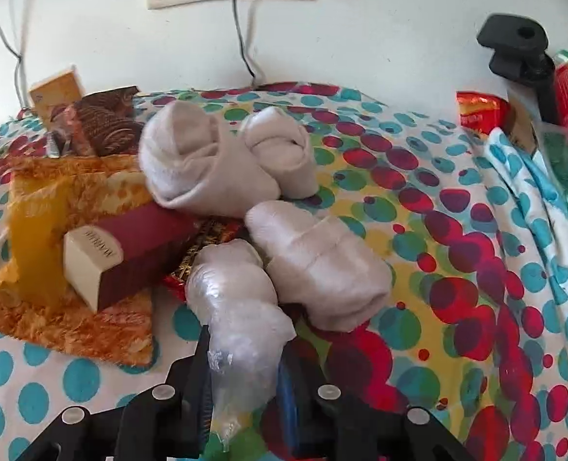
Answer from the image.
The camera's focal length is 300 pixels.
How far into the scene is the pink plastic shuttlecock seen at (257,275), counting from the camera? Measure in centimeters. I don't see any pink plastic shuttlecock in this image.
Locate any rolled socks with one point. (206,158)
